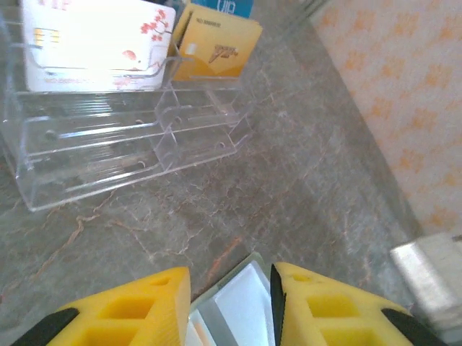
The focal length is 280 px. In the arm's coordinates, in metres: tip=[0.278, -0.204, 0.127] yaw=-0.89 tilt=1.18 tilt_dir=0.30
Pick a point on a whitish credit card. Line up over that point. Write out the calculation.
Whitish credit card: at (94, 43)
Going straight down, the gripper lands at: (106, 314)
Gap right in the image ≈ -0.062 m
Gap up in the image ≈ 0.121 m
Image right, in the arm's axes = (cos(yaw), sin(yaw)) = (cos(-0.89), sin(-0.89)) = (0.629, -0.777)
Image up, in the arm's axes = (-sin(yaw), cos(yaw)) = (0.777, 0.629)
Move = gap right · image right + gap up · image up = -0.062 · (0.629, -0.777) + 0.121 · (0.777, 0.629) = (0.055, 0.124) m
Target = tip + move = (0.278, -0.204) + (0.055, 0.124) = (0.333, -0.080) m
Length of the move = √(0.055² + 0.124²) = 0.136 m
Lined up before moving (within 0.02 m)? 0.136 ≥ 0.02, so no
